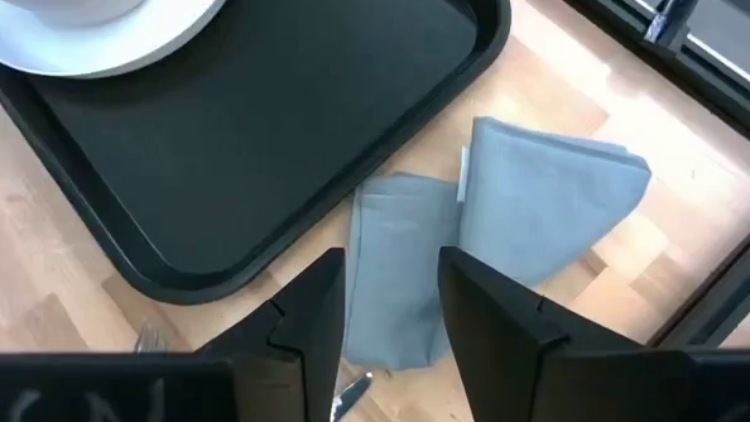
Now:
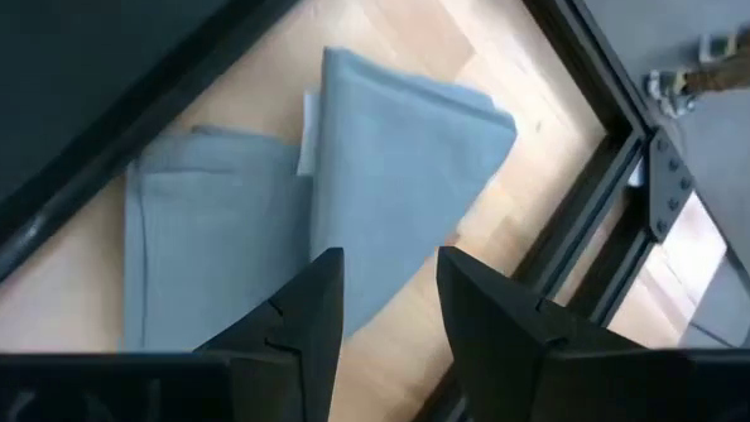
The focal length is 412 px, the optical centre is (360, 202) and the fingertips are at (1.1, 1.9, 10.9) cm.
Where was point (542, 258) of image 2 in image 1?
[709, 296]
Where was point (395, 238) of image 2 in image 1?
[529, 247]
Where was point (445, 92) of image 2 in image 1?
[573, 142]
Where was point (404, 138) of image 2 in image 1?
[534, 172]
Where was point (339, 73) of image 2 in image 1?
[481, 131]
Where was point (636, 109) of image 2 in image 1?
out of view
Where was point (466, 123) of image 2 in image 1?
[594, 163]
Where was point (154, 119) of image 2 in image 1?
[372, 162]
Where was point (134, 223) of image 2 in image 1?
[356, 224]
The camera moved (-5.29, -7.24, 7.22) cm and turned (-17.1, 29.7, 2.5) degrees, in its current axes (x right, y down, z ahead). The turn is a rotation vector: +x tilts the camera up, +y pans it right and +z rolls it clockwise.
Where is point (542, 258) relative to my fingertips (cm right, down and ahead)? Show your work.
Match in image 1: (709, 296)
Lens distortion: small
With the camera's turn undone = (709, 296) rotated by (17.1, -29.7, -2.5) degrees = (434, 154)
Parallax in x = 434 - 542 = -108 px
Pixels from centre = 434 - 360 = 74 px
Depth = (focal length * move right - pixels from centre * move ahead) / parallax = (412 * (-5.29) - 74 * 7.22) / (-108) = (-2179.48 - 534.28) / (-108) = -2713.76 / (-108) = 25.1 cm
Right of the camera = (x - centre x) * depth / focal length = (542 - 360) * 25.1 / 412 = 11.1 cm
Down from the camera = (y - centre y) * depth / focal length = (258 - 202) * 25.1 / 412 = 3.4 cm
From the fingertips = (right, down, depth) - fingertips = (11.1, 3.4, 25.1) - (1.1, 1.9, 10.9) = (10.0, 1.5, 14.2) cm
Would the fingertips close on that exact spot? no
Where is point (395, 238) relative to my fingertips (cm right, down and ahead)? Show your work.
Match in image 1: (529, 247)
Lens distortion: small
With the camera's turn undone = (529, 247) rotated by (17.1, -29.7, -2.5) degrees = (305, 119)
Parallax in y = 119 - 238 = -119 px
Pixels from centre = 119 - 202 = -83 px
Depth = (focal length * move down - pixels from centre * move ahead) / parallax = (412 * (-7.24) - (-83) * 7.22) / (-119) = (-2982.88 - (-599.26)) / (-119) = -2383.62 / (-119) = 20.0 cm
Right of the camera = (x - centre x) * depth / focal length = (395 - 360) * 20.0 / 412 = 1.7 cm
Down from the camera = (y - centre y) * depth / focal length = (238 - 202) * 20.0 / 412 = 1.7 cm
From the fingertips = (right, down, depth) - fingertips = (1.7, 1.7, 20.0) - (1.1, 1.9, 10.9) = (0.6, -0.2, 9.1) cm
Would the fingertips close on that exact spot? no
